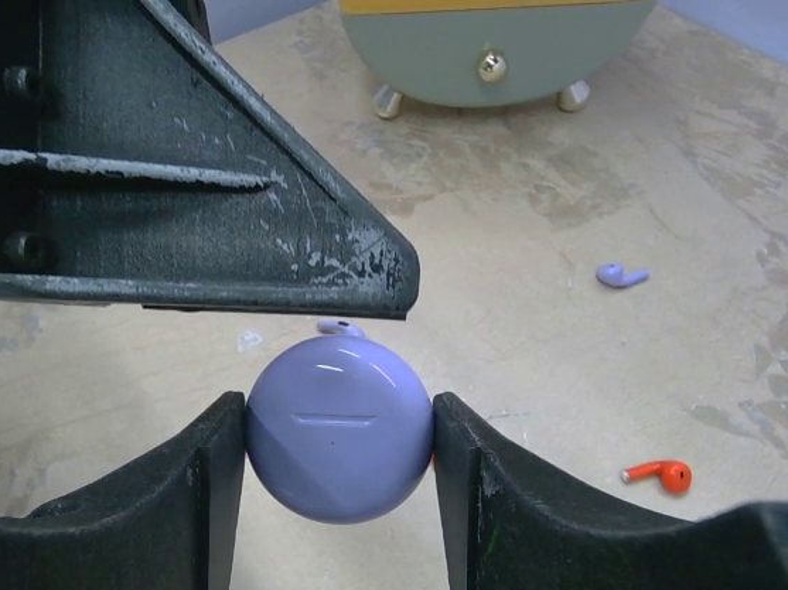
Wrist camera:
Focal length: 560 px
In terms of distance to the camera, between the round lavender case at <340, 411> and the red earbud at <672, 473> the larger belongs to the red earbud.
